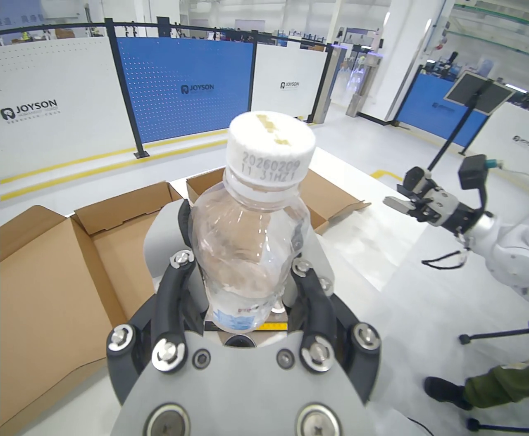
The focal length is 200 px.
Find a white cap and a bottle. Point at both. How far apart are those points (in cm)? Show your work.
White cap: at (270, 147), depth ~ 6.7 cm
Bottle: at (252, 220), depth ~ 9.0 cm
Offset across the image ~ 2.5 cm
Depth offset = 9.0 - 6.7 = 2.3 cm
Straight-line distance = sqrt(offset across the image**2 + depth offset**2) = sqrt(2.5**2 + 2.3**2) = 3.4 cm
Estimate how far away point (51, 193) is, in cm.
161.4
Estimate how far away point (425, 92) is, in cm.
357.5
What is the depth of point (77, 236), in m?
0.36
